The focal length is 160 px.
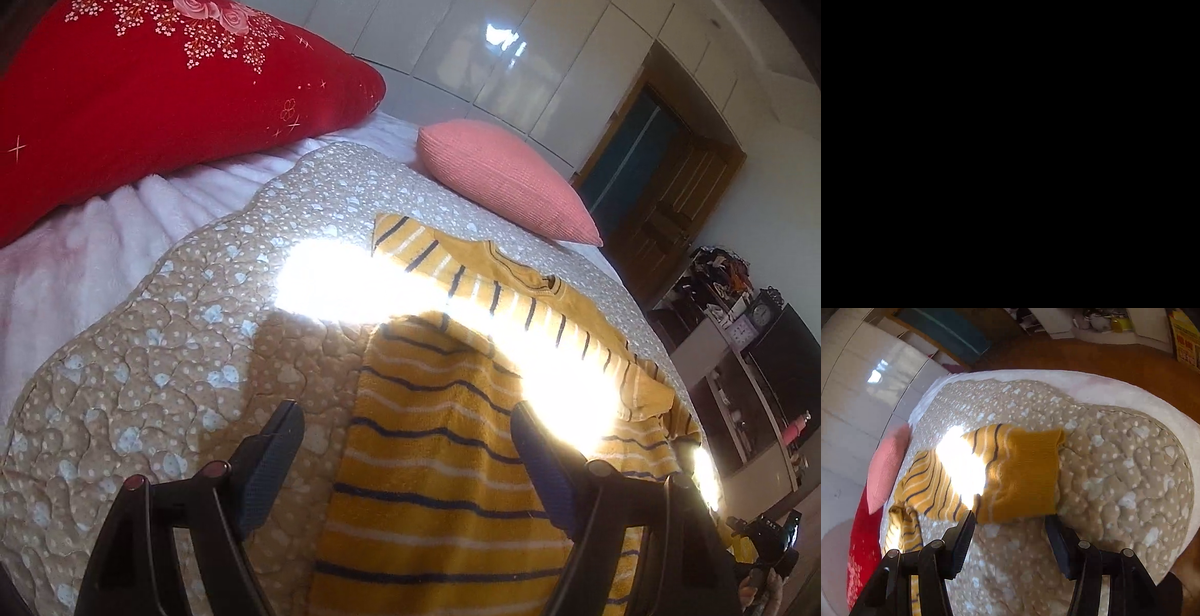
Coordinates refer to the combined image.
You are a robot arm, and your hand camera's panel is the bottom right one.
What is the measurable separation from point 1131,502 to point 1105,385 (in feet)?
0.41

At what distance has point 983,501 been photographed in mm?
142

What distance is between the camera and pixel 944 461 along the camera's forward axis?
9.74 inches

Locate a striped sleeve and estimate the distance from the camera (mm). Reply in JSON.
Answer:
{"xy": [907, 526], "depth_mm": 251}

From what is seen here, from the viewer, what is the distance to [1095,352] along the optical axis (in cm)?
89.1

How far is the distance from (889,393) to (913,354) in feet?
1.94

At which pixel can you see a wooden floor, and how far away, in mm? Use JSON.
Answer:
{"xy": [1089, 359], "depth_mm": 900}

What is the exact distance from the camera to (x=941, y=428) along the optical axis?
34.6cm

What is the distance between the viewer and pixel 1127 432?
0.315 ft

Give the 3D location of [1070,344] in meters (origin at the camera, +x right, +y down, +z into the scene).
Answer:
(0.555, -1.117, 1.093)

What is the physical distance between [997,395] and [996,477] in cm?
14.5

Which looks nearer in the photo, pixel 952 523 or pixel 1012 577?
pixel 1012 577

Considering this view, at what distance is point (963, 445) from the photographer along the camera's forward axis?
0.22 m

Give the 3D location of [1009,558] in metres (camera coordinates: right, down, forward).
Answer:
(-0.001, 0.083, 0.118)

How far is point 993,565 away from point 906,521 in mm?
247

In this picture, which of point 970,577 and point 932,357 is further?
point 932,357

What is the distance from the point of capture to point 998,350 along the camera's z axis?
80.65 inches

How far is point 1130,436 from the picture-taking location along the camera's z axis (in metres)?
0.09

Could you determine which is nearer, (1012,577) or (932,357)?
(1012,577)
